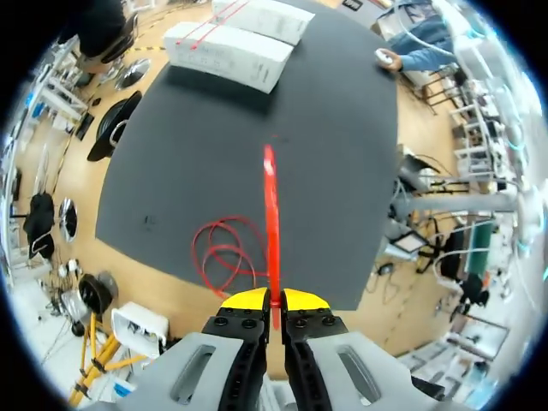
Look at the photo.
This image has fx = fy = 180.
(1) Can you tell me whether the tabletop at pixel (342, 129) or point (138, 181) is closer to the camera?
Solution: That would be point (138, 181).
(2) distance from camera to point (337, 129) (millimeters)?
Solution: Estimated at 386 millimeters.
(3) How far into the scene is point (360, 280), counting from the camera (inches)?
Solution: The camera is 15.9 inches from point (360, 280).
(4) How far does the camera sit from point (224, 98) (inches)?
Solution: That's 12.6 inches.
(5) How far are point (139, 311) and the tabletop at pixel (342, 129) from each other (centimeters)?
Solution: ~141.3 centimeters
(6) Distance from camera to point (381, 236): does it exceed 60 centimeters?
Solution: Nope.
